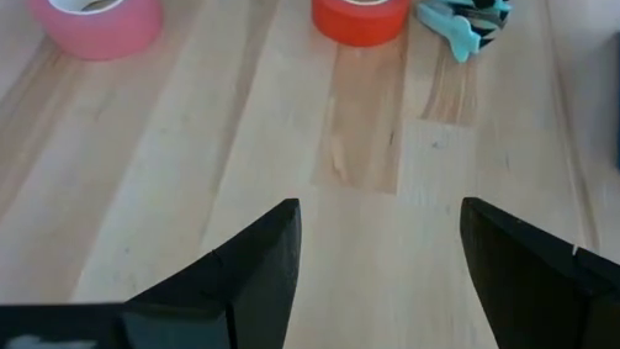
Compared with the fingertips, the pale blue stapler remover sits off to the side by six centimetres right.
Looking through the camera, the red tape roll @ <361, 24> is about twenty-three centimetres away.
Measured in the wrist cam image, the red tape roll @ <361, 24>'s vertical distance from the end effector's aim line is four centimetres up.
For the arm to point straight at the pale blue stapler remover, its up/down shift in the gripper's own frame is four centimetres up.
